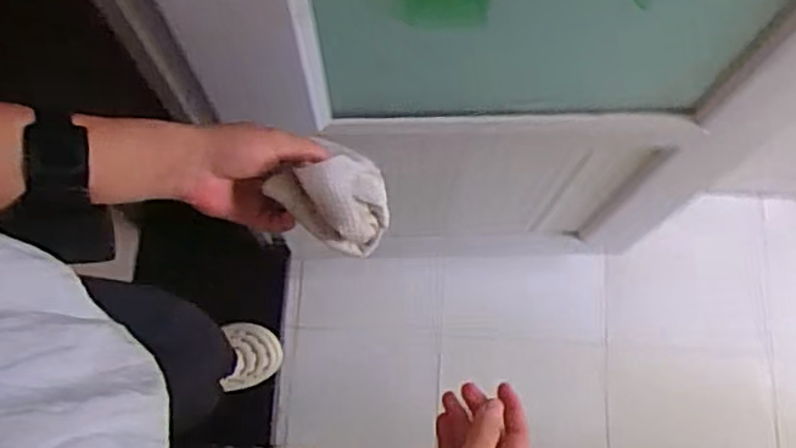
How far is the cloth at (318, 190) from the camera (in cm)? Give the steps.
Endpoints: (281, 168), (374, 251)
Actual size ≈ 9.2 cm
Size in the image = √((374 − 281)² + (251 − 168)²) = 125 px
Focal length ≈ 770 px
Depth = focal length × actual size / size in the image = 770 × 9.2 / 125 = 56.7 cm
